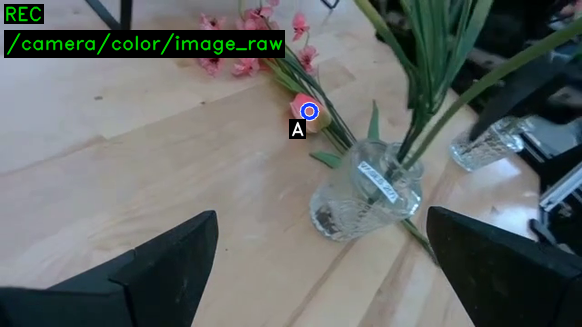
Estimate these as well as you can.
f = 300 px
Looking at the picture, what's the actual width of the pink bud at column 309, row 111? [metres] 0.044 m.
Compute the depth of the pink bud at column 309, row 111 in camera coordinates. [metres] 0.313 m.
